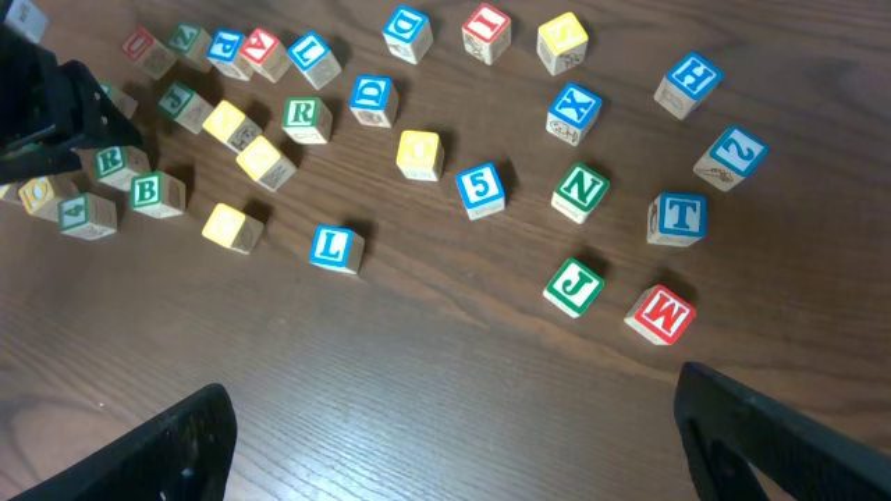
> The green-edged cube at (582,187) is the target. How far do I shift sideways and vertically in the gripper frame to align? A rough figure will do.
Aligning the claw with the green-edged cube at (582,187) in the end effector's frame takes 4 inches right and 1 inch down.
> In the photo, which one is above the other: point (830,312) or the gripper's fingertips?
In the photo, point (830,312) is above the gripper's fingertips.
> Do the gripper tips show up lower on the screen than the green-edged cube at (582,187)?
Yes.
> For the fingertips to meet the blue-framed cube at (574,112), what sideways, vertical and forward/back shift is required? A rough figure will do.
That's 4 inches right, 1 inch up and 11 inches forward.
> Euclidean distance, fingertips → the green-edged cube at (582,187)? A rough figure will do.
Something like 10 inches.
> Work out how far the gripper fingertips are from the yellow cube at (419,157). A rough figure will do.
It's 11 inches.
